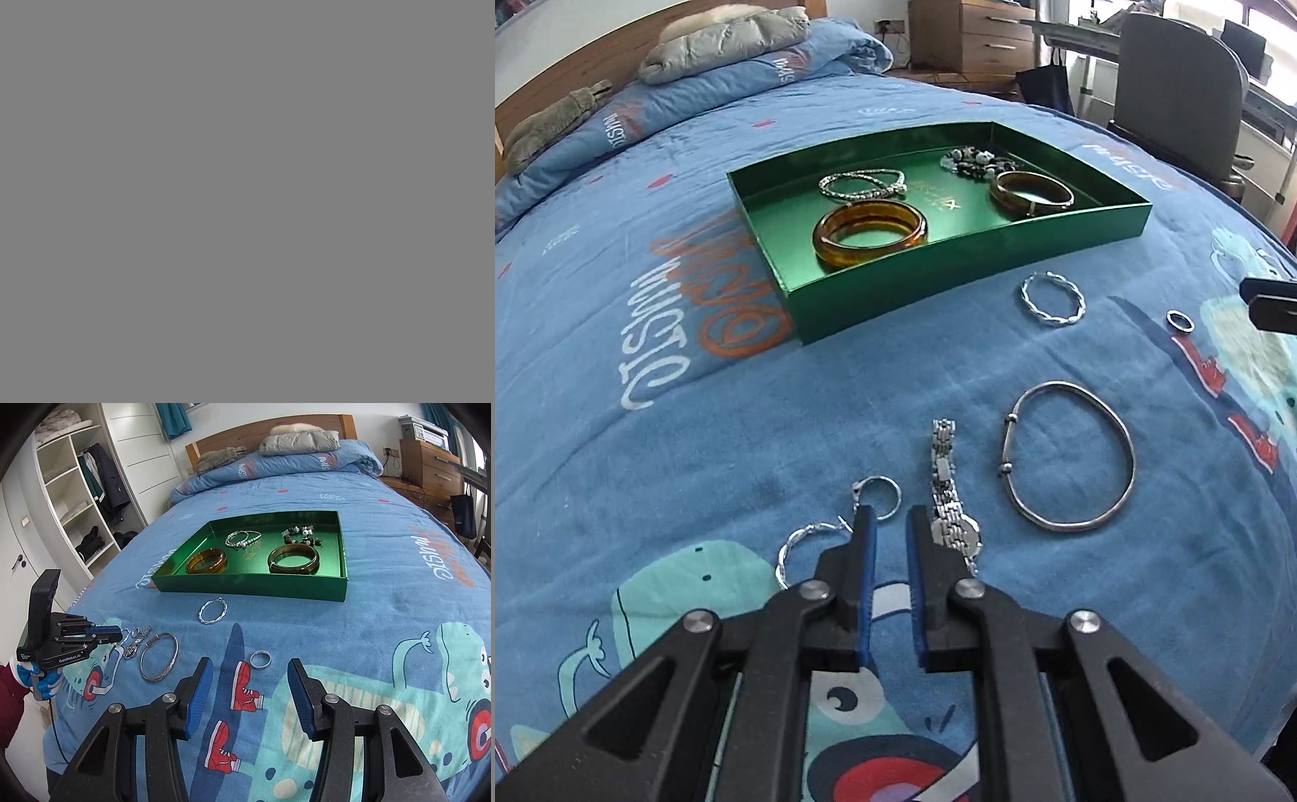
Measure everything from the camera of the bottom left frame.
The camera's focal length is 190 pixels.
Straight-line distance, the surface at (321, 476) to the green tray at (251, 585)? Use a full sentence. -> Measured in 3D, the distance from the surface at (321, 476) to the green tray at (251, 585) is 99.2 cm.
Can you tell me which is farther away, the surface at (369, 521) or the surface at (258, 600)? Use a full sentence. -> As for the surface at (369, 521) and the surface at (258, 600), the farther away is the surface at (369, 521).
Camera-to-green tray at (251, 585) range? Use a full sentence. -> From the viewpoint of this photo, the green tray at (251, 585) is 23.0 cm away.
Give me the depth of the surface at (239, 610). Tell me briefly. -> The surface at (239, 610) is at a depth of 22.9 cm.
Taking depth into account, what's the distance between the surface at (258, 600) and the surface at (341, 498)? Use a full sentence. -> Measured in 3D, the distance from the surface at (258, 600) to the surface at (341, 498) is 50.4 cm.
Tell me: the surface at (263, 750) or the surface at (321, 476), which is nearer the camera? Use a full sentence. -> Of the two, the surface at (263, 750) and the surface at (321, 476), the one nearest the camera is the surface at (263, 750).
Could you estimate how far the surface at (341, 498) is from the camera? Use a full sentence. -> The distance between the lens and the surface at (341, 498) is 46.9 cm.
